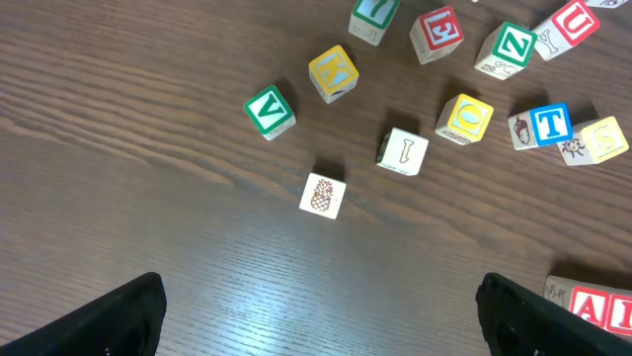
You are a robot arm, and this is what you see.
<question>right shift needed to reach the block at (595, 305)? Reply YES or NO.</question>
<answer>YES</answer>
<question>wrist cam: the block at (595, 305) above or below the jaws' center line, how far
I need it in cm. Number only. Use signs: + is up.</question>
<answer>-12.7</answer>
